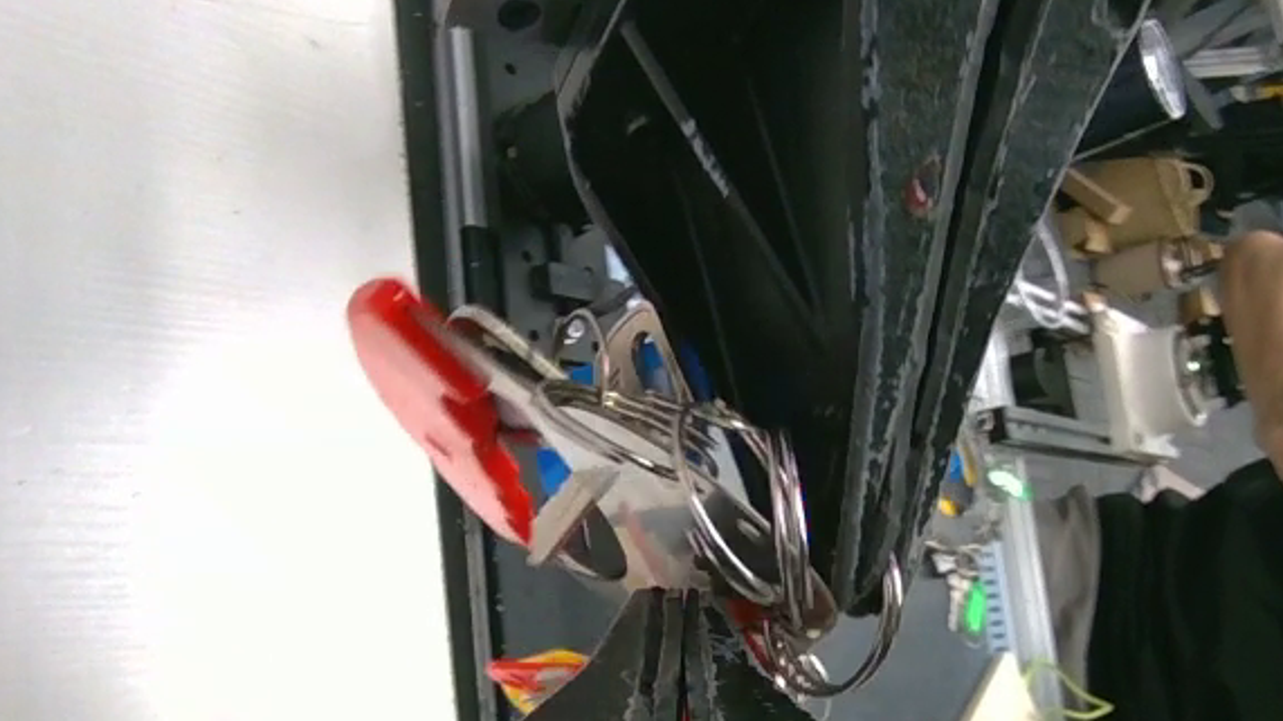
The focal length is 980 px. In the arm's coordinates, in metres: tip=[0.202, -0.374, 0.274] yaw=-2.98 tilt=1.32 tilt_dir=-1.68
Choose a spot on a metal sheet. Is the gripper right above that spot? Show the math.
Metal sheet: pixel (82, 506)
Where the gripper would land: (683, 611)
Offset right in the picture ≈ -0.026 m
Offset up in the picture ≈ 0.067 m
Picture right, in the arm's axes = (cos(yaw), sin(yaw)) = (cos(-2.98), sin(-2.98)) = (-0.987, -0.161)
Picture up, in the arm's axes = (-sin(yaw), cos(yaw)) = (0.161, -0.987)
Move = offset right × picture right + offset up × picture up = -0.026 × (-0.987, -0.161) + 0.067 × (0.161, -0.987) = (0.036, -0.062) m
Target = tip + move = (0.202, -0.374) + (0.036, -0.062) = (0.238, -0.436) m
Distance to move = √(0.036² + (-0.062)²) = 0.072 m
Lined up (within 0.02 m)? 0.072 ≥ 0.02, so no
